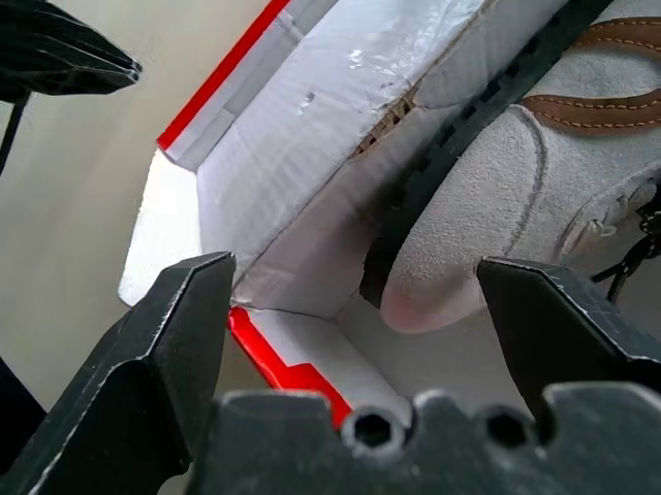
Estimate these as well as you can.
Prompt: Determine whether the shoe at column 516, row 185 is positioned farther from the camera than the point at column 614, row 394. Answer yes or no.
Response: Yes

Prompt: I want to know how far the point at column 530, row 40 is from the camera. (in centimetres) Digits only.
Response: 11.7

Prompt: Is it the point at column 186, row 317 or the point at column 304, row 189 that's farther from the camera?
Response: point at column 304, row 189

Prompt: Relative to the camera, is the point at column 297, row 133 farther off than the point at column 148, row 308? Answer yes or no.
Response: Yes

